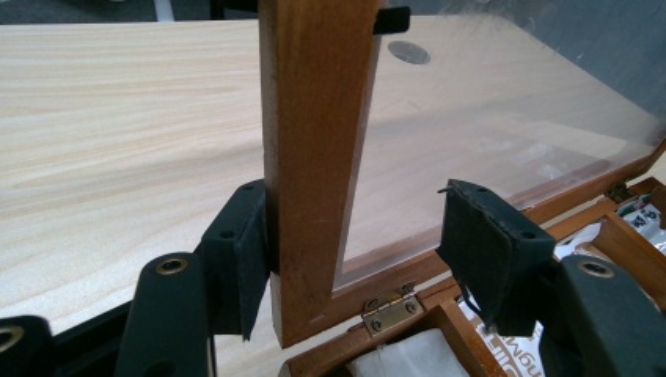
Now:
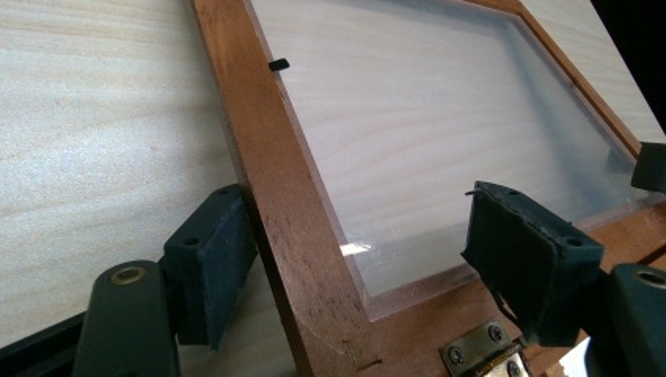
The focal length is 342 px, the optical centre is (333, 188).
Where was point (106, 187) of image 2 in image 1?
hidden
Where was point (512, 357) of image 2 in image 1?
[410, 299]
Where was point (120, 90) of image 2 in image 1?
[164, 212]
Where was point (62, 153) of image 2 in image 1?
[137, 254]
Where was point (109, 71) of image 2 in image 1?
[157, 203]
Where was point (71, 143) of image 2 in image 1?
[141, 247]
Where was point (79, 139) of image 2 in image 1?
[145, 244]
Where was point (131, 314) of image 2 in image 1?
on the gripper
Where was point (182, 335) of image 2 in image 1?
on the gripper
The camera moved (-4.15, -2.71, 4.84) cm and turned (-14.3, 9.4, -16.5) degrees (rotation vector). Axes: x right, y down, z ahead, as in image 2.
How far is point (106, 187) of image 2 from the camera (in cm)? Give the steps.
Match in image 1: hidden, so can't triangulate
Depth ≈ 10.1 cm
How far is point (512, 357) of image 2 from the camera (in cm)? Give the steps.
Match in image 1: (410, 299)
Lens distortion: small
With the camera's turn undone = (410, 299) rotated by (14.3, -9.4, 16.5) degrees = (330, 218)
Disparity in x = 330 - 512 = -182 px
Pixels from centre = 330 - 333 = -3 px
Depth = (focal length * move right - pixels from centre * move ahead) / disparity = (342 * (-4.15) - (-3) * 4.84) / (-182) = (-1419.3 - (-14.52)) / (-182) = -1404.78 / (-182) = 7.7 cm
